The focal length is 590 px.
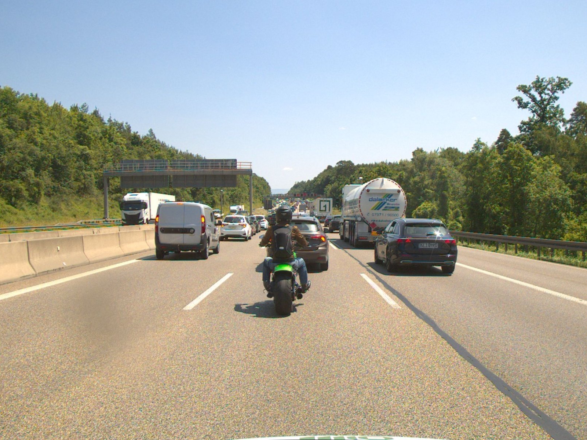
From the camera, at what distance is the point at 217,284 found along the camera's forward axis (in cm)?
1312

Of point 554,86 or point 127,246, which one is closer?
point 127,246

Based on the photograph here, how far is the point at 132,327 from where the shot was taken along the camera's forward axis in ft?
26.8

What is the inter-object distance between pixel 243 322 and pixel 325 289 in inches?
165

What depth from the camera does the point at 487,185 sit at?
62.3 m

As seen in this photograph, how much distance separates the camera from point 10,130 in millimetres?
77788

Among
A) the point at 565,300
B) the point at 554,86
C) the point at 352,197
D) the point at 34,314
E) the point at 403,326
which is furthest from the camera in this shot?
the point at 554,86

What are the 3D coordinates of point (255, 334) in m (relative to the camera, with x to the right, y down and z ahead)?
(-0.49, 1.41, 7.62)

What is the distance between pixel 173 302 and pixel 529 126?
74.4 meters

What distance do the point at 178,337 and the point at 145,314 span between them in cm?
190

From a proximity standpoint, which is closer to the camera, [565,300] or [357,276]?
[565,300]

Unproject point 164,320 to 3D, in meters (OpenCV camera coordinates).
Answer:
(-1.85, 1.39, 8.63)

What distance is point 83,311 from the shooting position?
9432 millimetres

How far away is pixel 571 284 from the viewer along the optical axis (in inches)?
533

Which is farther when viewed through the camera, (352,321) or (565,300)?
(565,300)

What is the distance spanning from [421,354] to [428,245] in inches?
364

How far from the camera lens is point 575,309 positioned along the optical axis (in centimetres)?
983

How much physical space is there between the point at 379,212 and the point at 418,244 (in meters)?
13.3

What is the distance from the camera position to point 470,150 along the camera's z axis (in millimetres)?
67775

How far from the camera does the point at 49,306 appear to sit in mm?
9993

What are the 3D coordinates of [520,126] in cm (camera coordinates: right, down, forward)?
(2926, -1147, 7534)

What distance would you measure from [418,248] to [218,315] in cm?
776

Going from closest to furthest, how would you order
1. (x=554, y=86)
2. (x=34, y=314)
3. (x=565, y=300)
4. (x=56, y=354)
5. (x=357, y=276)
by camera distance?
(x=56, y=354) → (x=34, y=314) → (x=565, y=300) → (x=357, y=276) → (x=554, y=86)
